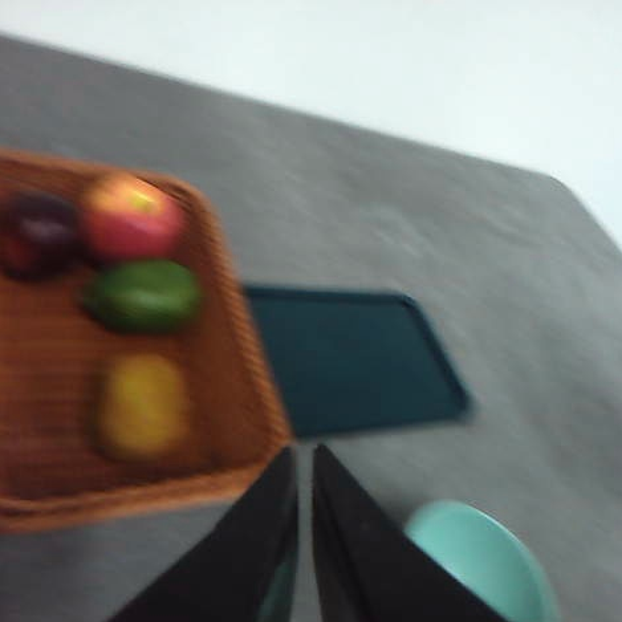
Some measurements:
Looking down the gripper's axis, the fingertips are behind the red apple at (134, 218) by 33.7 cm.
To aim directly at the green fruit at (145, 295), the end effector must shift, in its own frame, down.
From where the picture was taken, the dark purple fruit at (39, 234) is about 41.3 cm away.
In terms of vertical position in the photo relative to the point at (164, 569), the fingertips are further up.
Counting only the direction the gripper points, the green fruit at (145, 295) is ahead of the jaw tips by 30.2 cm.
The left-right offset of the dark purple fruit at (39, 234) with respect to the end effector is 18.3 cm to the left.
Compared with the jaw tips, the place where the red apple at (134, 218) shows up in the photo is higher.
